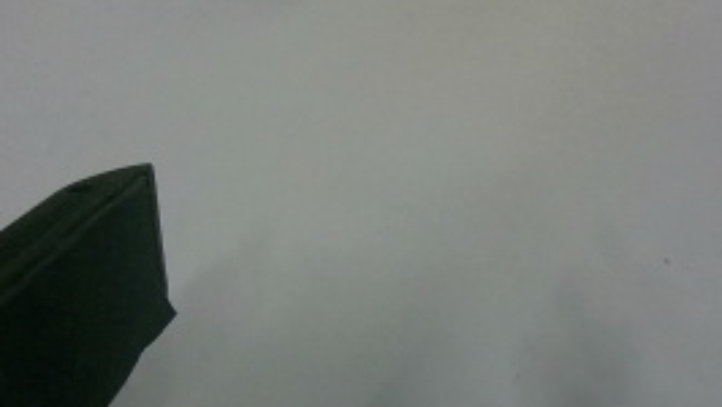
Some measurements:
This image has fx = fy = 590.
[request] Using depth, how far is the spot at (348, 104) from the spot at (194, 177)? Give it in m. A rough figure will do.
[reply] ~0.06 m
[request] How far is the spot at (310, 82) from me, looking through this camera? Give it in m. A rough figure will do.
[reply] ~0.22 m
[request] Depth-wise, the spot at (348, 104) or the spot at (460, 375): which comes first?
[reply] the spot at (460, 375)
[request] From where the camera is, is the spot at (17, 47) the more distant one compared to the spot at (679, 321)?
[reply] yes
